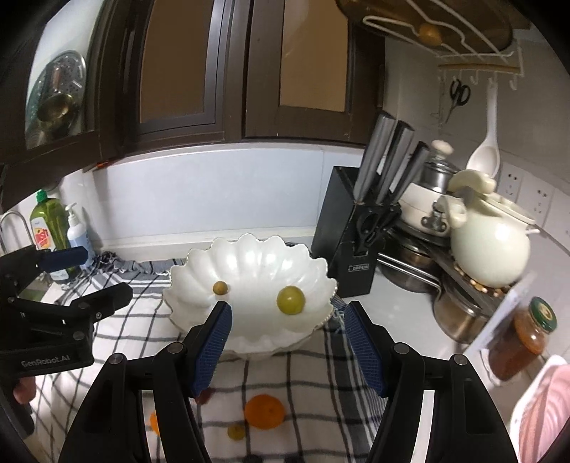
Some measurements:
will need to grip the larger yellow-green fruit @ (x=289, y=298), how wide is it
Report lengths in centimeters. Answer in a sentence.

Width-wise, the larger yellow-green fruit @ (x=289, y=298) comes in at 4.5 cm.

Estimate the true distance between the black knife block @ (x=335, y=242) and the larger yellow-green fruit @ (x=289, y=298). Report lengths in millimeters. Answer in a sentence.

A string stretched from the black knife block @ (x=335, y=242) to the larger yellow-green fruit @ (x=289, y=298) would measure 119 mm.

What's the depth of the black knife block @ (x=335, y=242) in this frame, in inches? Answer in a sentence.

The estimated depth of the black knife block @ (x=335, y=242) from the camera is 14.3 in.

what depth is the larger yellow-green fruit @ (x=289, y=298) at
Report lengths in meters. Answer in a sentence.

The larger yellow-green fruit @ (x=289, y=298) has a depth from the camera of 0.340 m.

